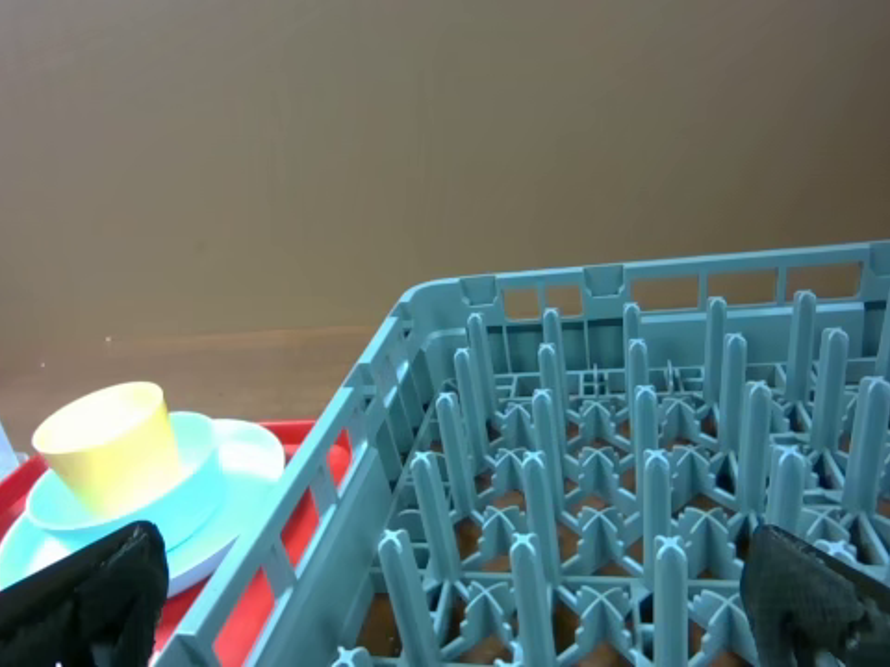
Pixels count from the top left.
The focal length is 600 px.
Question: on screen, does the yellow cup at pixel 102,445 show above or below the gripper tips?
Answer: above

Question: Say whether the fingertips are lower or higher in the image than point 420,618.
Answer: higher

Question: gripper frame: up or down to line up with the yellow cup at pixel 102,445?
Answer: down

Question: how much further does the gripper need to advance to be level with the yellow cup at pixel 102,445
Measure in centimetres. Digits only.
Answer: 21.0

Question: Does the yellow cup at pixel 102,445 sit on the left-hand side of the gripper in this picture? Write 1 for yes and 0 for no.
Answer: 1

